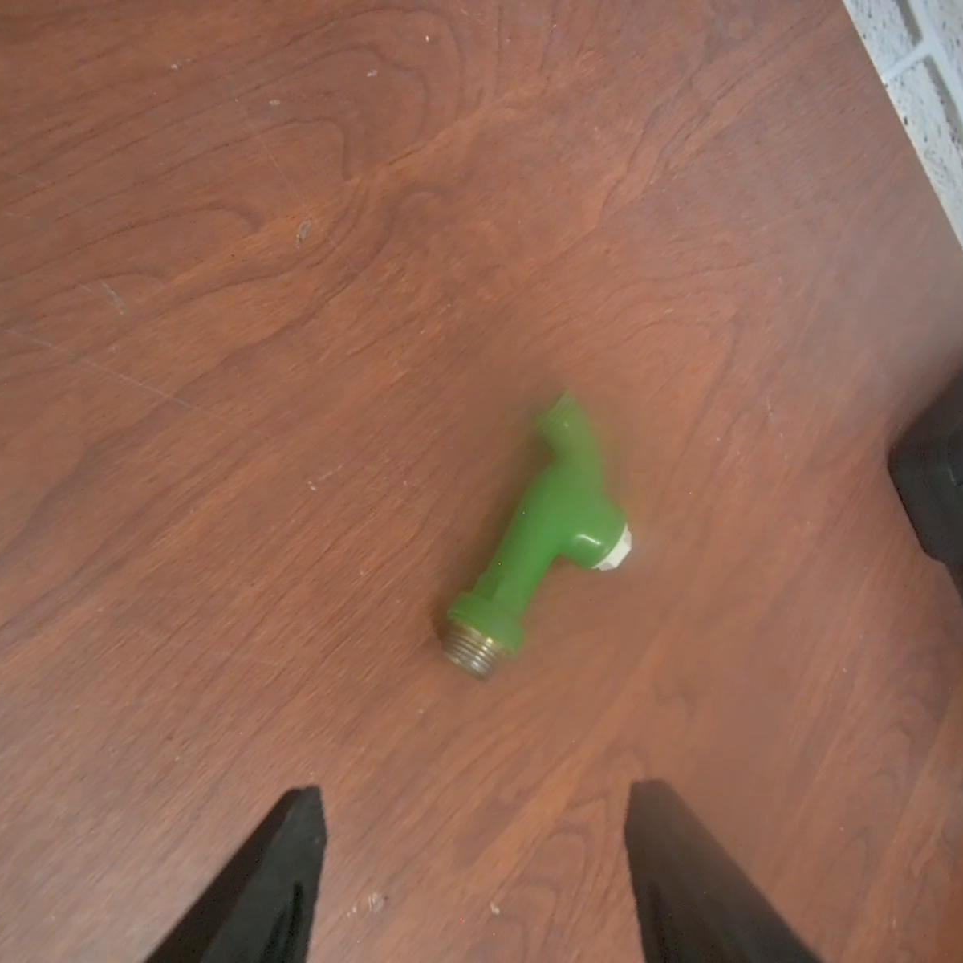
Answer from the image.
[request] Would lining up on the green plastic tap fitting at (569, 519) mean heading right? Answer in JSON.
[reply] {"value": true}
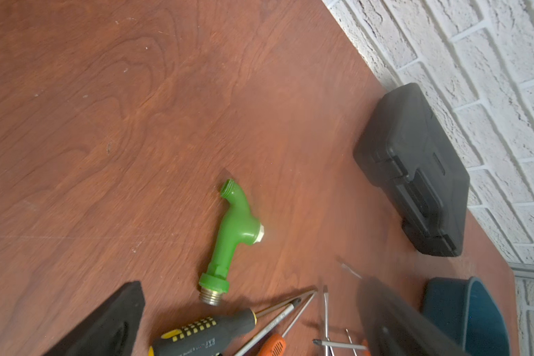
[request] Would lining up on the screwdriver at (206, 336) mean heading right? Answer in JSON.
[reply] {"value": false}
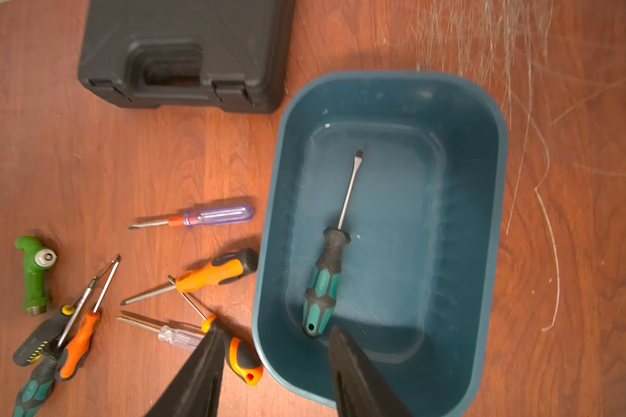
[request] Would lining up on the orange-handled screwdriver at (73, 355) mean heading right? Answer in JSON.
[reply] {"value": false}
